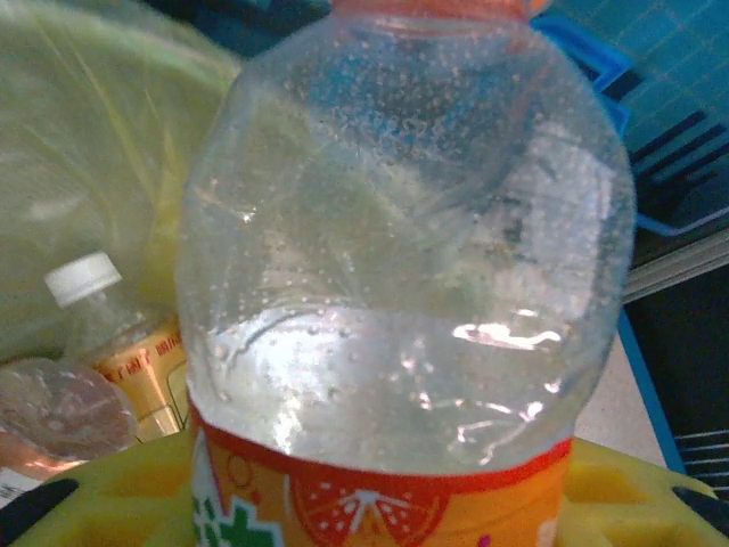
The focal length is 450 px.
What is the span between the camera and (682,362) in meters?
0.707

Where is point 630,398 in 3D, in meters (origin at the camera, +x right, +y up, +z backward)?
(0.408, -0.192, -0.673)

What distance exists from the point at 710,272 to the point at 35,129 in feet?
2.790

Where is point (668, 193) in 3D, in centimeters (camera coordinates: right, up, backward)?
(38.3, 10.1, -55.4)

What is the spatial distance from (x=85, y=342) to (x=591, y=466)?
0.724 ft

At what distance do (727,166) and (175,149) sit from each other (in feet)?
2.012

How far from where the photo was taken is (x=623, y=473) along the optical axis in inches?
2.66

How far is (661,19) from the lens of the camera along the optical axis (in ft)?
1.103

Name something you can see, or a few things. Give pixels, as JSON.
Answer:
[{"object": "clear bottle", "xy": [399, 261]}]

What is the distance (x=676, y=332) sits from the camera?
721 millimetres

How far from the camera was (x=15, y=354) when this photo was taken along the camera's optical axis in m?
0.270

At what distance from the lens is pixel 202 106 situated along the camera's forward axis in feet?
0.504

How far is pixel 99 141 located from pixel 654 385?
857 millimetres

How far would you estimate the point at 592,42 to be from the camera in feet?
1.142

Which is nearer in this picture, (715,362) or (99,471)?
(99,471)

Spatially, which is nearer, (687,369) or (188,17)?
(188,17)

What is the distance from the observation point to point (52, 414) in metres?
0.168

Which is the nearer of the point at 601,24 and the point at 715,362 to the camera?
the point at 601,24
